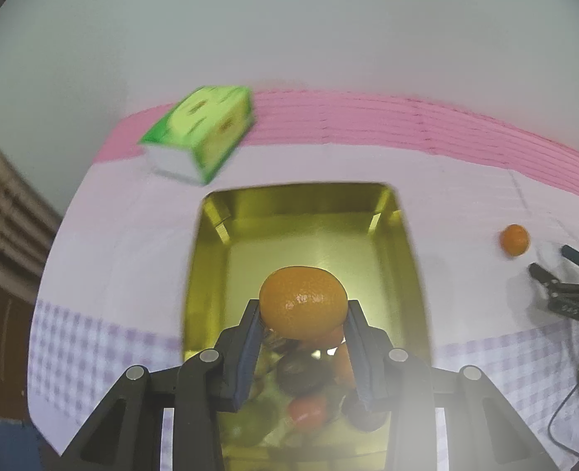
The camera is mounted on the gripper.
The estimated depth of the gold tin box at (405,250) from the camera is 196 millimeters.
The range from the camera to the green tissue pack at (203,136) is 255 millimeters.
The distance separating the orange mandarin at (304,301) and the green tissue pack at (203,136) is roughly 225 millimeters.
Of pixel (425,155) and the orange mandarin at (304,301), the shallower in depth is the orange mandarin at (304,301).
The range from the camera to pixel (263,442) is 158 millimeters.
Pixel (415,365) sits 68 millimeters from the camera.
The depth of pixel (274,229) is 254 millimeters.
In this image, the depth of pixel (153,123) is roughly 380 millimeters.
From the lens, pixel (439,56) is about 287 millimeters away.
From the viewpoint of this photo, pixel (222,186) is 292 millimeters away.
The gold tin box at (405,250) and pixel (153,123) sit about 439 millimeters from each other.
